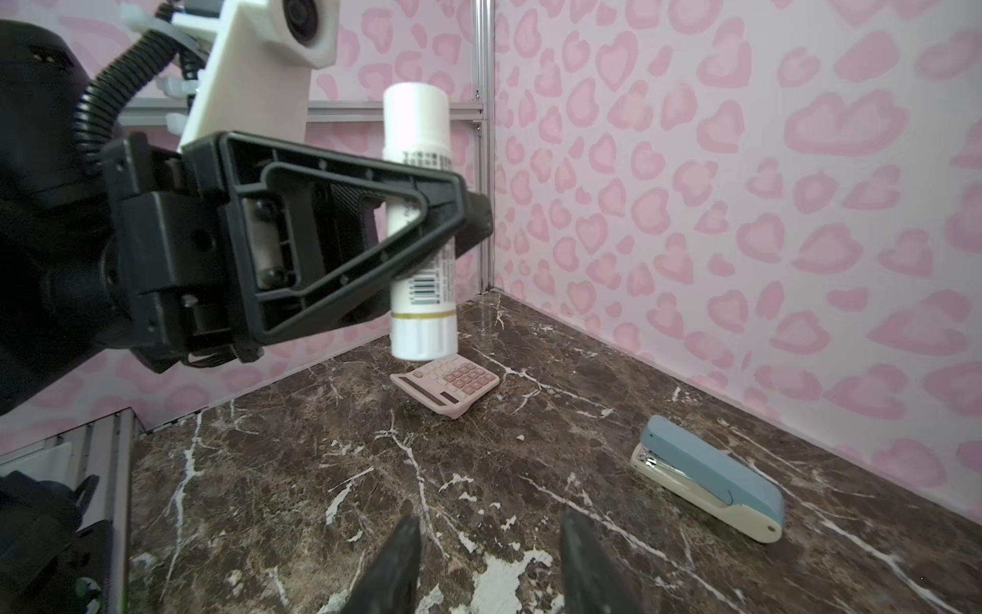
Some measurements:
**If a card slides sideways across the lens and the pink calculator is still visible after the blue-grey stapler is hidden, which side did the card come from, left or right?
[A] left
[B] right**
B

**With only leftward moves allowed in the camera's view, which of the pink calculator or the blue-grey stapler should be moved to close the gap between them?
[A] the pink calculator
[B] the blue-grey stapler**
B

